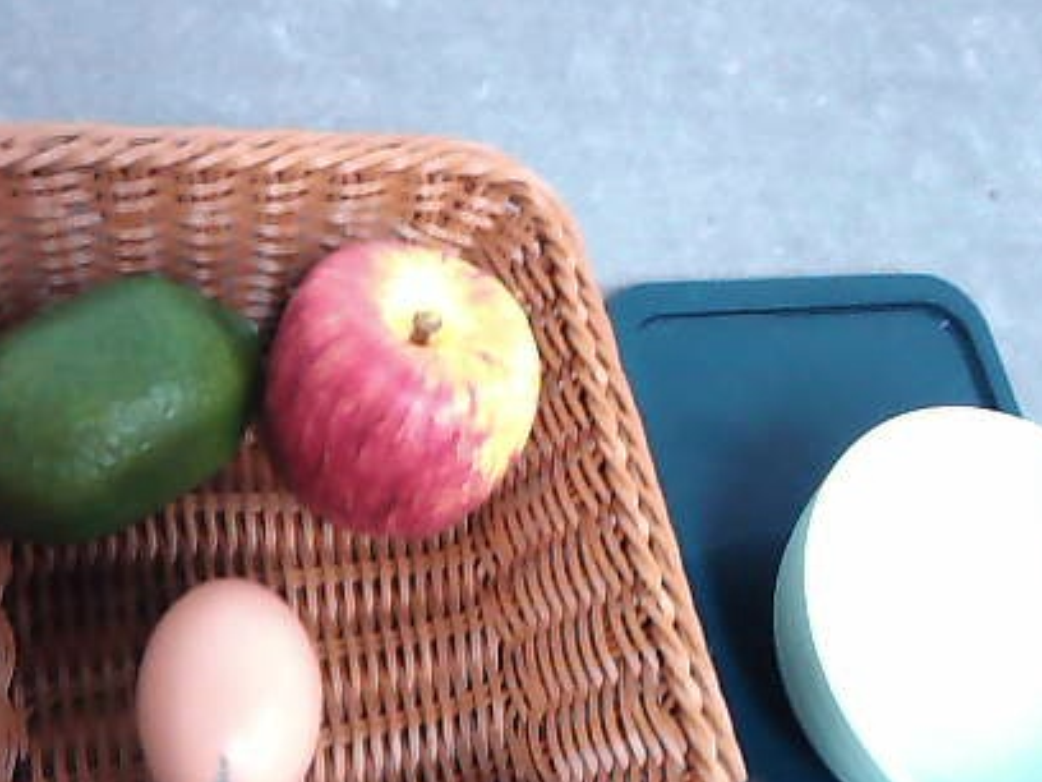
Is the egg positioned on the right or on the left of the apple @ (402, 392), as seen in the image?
left
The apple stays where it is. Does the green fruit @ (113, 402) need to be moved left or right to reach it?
right
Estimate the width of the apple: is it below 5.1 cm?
no
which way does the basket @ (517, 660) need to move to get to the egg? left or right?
left
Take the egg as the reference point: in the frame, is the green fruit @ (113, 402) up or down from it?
up
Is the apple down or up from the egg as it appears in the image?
up
